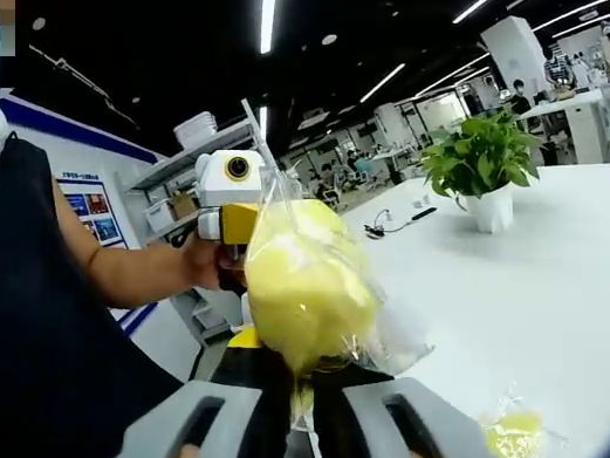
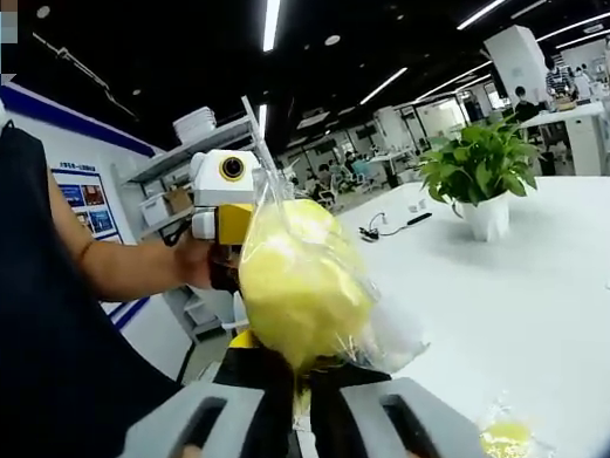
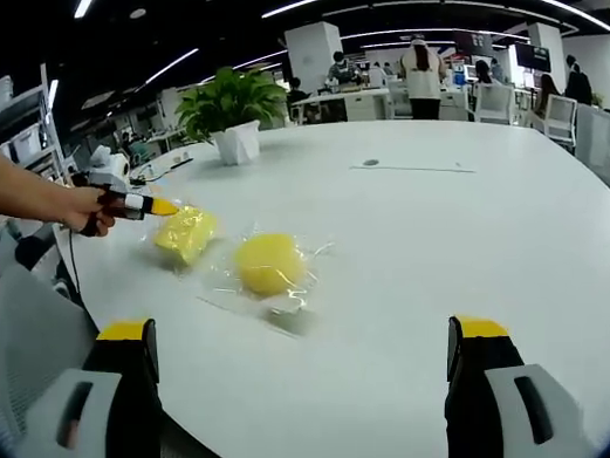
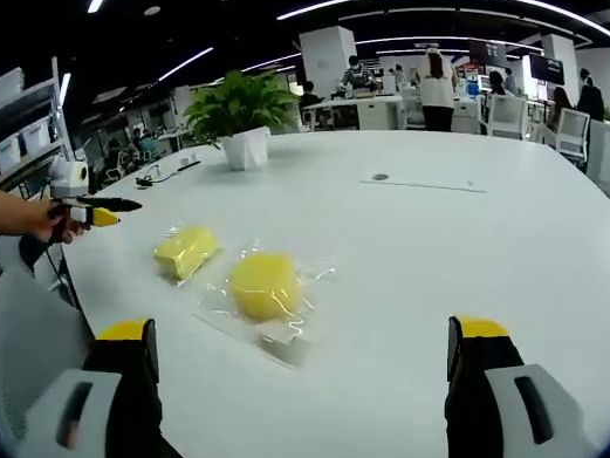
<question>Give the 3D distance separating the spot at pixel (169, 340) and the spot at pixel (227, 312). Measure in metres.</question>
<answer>roughly 0.09 metres</answer>
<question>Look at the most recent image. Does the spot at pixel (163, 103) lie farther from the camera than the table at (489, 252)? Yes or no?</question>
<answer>Yes.</answer>
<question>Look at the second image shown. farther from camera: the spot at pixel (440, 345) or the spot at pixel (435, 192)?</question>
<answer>My answer is the spot at pixel (435, 192).</answer>
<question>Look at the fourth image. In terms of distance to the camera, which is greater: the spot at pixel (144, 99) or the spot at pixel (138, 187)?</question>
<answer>It would be the spot at pixel (144, 99).</answer>
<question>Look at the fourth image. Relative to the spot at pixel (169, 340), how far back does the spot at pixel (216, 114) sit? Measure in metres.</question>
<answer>Roughly 0.42 metres farther from the camera.</answer>
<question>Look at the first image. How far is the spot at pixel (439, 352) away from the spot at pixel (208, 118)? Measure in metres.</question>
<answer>Straight line: 2.54 metres.</answer>
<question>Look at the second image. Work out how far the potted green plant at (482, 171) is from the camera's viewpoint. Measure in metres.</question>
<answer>Approximately 0.44 metres.</answer>
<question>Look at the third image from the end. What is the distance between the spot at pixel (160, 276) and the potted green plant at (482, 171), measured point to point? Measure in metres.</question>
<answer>Roughly 0.64 metres.</answer>
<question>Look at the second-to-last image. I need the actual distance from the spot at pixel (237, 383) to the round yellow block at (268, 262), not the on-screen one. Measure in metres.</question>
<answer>Approximately 0.13 metres.</answer>
